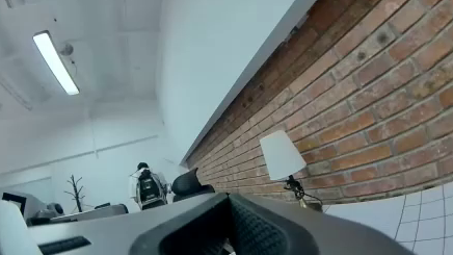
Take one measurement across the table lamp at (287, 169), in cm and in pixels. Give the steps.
Actual span ≈ 14.6 cm
Endpoints: (270, 175), (306, 164)
Span in pixels = √((306 - 270)² + (175 - 164)²) = 38 px
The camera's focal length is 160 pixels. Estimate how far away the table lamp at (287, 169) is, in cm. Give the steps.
Distance from the camera = focal length · actual span / span in pixels = 160 · 14.6 / 38 = 61.5 cm
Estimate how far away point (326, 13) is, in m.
0.427
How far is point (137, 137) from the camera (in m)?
2.933
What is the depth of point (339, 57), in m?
0.444
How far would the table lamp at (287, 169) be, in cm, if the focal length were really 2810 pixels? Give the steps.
Distance from the camera = focal length · actual span / span in pixels = 2810 · 14.6 / 38 = 1079.6 cm
